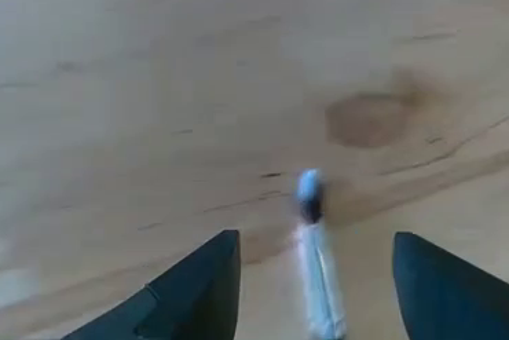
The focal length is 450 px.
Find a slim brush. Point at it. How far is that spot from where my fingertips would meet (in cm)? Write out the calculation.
Where the fingertips would meet: pixel (325, 255), depth ~ 11.0 cm
Slim brush: pixel (317, 269), depth ~ 13.9 cm
Forward = object depth - fingertip depth = 13.9 - 11.0 = 2.9 cm
Right of the fingertips ~ 0.0 cm
Down from the fingertips ~ 1.0 cm
Straight-line distance = sqrt(forward**2 + right**2 + down**2) = sqrt(2.9**2 + 0.0**2 + 1.0**2) = 3.1 cm
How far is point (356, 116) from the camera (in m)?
0.129
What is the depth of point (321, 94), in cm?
12.5
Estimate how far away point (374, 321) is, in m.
0.148
